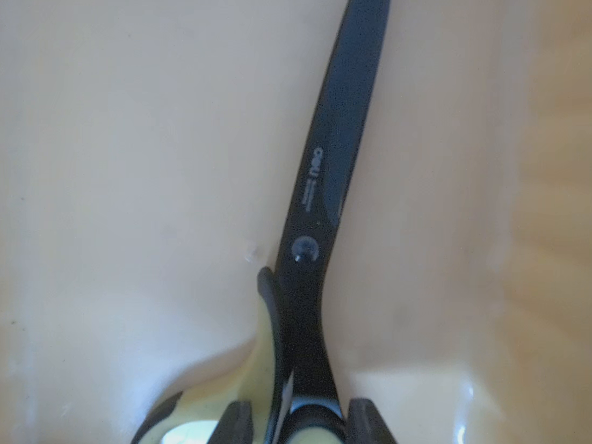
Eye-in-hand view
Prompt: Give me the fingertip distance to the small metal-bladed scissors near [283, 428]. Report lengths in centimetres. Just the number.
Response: 0.9

